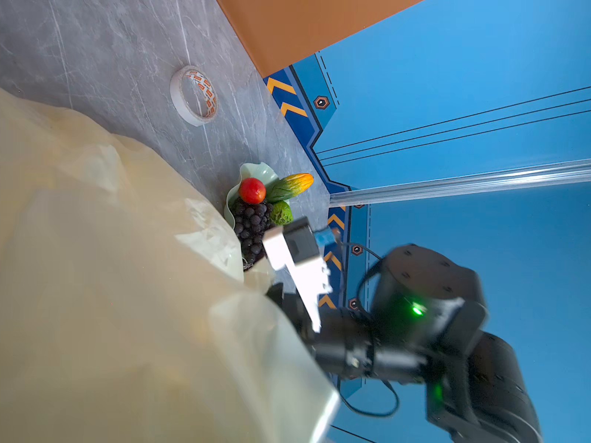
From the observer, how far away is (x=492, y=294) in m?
0.79

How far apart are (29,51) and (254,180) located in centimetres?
32.8

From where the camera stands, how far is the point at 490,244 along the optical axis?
84.1 centimetres

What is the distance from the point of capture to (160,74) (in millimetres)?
384

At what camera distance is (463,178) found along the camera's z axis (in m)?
0.93

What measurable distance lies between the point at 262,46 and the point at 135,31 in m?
0.34

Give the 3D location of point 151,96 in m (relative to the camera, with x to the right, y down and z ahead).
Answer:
(-0.232, -0.188, 0.370)

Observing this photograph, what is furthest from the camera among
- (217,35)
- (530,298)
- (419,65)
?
(530,298)

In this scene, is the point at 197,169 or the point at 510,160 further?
the point at 510,160

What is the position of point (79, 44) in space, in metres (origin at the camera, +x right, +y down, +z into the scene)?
(-0.279, -0.214, 0.282)

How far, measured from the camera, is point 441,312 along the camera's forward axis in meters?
0.20

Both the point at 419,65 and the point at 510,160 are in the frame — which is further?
the point at 510,160

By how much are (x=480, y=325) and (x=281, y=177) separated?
0.59 metres

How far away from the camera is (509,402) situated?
0.21 m

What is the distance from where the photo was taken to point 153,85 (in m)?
0.37

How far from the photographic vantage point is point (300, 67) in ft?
2.17

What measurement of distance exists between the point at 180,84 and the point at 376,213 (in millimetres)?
850

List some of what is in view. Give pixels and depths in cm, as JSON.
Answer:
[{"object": "small tape roll", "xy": [194, 96], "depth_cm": 44.7}, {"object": "pale green dish", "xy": [251, 170], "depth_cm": 49.8}, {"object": "green ball", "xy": [281, 213], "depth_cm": 54.9}]
